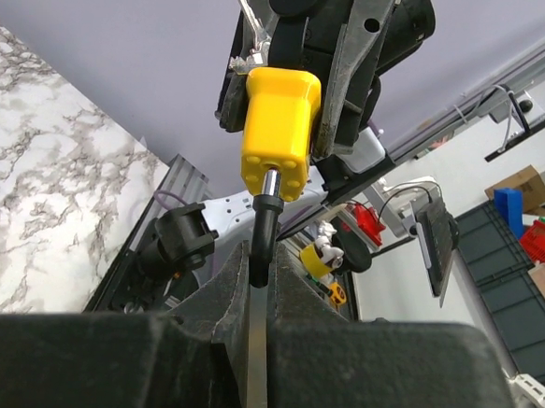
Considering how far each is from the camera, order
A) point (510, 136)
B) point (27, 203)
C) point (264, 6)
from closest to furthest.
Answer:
point (264, 6), point (27, 203), point (510, 136)

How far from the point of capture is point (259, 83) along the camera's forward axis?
0.419 ft

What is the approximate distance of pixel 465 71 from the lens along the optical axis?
0.66 meters

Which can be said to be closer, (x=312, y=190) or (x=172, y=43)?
(x=312, y=190)

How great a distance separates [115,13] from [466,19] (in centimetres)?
60.8

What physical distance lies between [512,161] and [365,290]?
4.701 ft

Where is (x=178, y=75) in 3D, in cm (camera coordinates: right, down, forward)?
(-18.2, -24.9, 70.8)

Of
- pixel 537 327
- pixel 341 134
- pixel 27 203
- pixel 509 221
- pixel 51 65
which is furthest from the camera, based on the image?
pixel 509 221

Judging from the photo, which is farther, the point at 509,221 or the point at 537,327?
the point at 509,221

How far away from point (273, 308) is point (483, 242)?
2.66 m

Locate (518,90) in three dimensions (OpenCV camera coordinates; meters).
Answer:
(0.440, -0.204, 0.642)

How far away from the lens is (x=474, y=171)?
2.77 m

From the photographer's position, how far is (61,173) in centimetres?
56.7

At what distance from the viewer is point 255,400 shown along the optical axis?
86mm

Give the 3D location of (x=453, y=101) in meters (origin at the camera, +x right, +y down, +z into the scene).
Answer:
(0.347, -0.197, 0.691)

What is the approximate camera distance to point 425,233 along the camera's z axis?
0.61 meters

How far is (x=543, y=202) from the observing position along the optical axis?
2.38m

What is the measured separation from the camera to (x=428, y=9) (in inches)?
10.00

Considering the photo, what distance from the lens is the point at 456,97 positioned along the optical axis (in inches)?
27.08

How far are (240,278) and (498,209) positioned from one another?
274.5 cm

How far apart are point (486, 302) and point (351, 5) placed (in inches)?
94.06

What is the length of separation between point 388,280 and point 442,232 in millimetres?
2210

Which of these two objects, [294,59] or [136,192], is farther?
[136,192]
